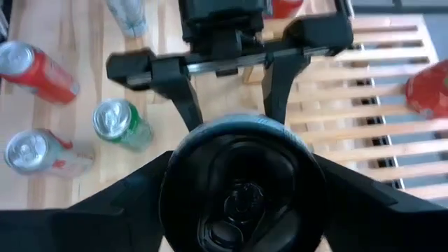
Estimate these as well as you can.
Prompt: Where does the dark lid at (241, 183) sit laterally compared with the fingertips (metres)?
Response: Left 0.004 m.

